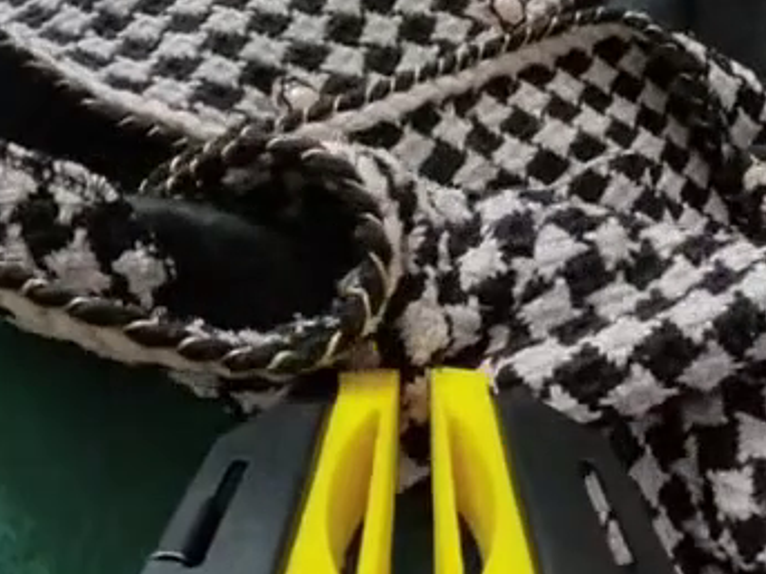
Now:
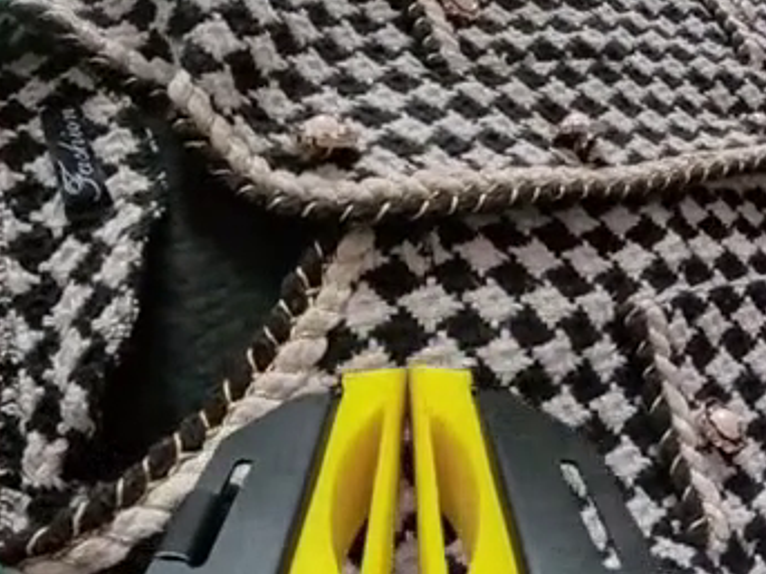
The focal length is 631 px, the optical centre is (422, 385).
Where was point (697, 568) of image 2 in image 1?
hidden
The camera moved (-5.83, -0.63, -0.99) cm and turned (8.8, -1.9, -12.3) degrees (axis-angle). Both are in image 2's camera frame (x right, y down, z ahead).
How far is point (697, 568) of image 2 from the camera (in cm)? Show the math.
In image 1: hidden, so can't triangulate
Depth by eye: about 21.0 cm
